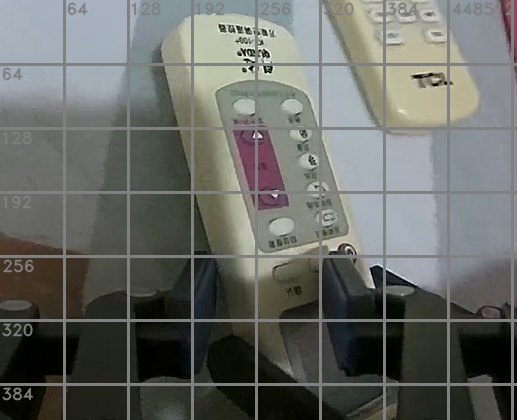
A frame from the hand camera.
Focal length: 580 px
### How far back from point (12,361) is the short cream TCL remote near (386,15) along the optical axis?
By about 0.154 metres.

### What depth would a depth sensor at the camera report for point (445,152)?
Roughly 0.247 metres.

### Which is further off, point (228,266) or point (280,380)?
point (228,266)

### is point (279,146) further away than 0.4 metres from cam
no

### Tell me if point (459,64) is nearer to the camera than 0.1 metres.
no

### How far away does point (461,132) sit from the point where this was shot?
0.255 metres.

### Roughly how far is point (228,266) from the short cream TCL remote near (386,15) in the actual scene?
Roughly 0.138 metres in a straight line.

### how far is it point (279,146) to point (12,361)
Around 0.110 metres, point to point.

